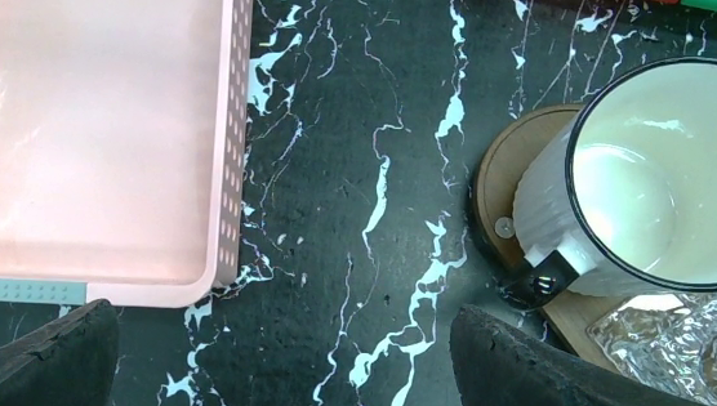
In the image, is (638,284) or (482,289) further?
(482,289)

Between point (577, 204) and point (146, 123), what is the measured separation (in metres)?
0.266

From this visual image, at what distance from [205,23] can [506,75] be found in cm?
19.5

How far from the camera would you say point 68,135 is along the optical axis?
1.171 feet

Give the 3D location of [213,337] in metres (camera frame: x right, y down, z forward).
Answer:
(-0.089, 0.082, 0.330)

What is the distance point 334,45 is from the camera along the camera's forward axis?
0.365 meters

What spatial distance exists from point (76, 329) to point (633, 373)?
10.98 inches

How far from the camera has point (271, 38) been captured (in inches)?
14.47

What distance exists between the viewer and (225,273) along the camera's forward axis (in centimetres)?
29.4

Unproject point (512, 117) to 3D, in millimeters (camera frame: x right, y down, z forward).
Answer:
(91, -50, 353)

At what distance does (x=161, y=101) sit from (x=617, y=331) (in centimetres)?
30.1

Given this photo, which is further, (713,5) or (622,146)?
(713,5)

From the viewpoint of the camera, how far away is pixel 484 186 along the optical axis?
31.7 centimetres

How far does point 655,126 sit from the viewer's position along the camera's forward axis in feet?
0.886

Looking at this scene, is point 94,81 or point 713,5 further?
point 94,81

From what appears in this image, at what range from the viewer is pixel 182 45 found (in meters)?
0.368

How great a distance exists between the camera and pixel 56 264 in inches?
13.38

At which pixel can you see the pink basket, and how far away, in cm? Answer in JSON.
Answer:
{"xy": [65, 103], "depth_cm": 36.1}

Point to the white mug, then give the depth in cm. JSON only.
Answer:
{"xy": [697, 174], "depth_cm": 27.3}
